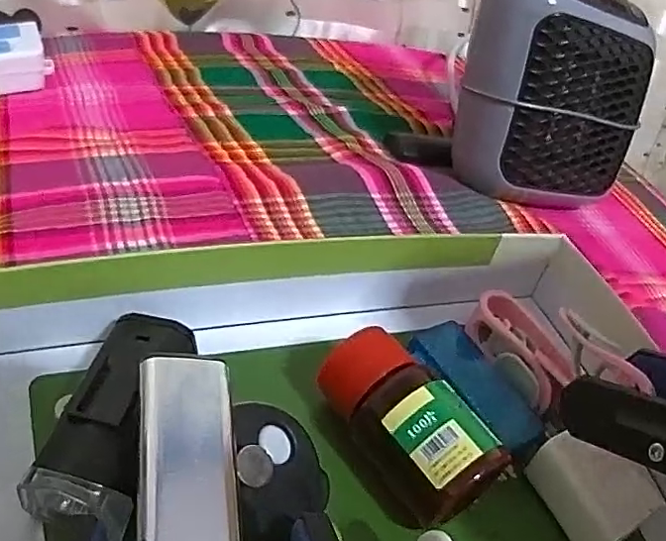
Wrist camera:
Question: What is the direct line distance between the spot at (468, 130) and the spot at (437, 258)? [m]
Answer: Roughly 0.115 m in a straight line.

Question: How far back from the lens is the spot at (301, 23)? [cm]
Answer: That's 50.3 cm.

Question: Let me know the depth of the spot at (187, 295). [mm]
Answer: Roughly 186 mm.

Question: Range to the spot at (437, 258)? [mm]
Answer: The depth is 224 mm.

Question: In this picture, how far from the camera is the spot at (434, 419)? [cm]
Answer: Depth: 15.5 cm.

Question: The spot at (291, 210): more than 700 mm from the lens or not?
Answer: Nope.

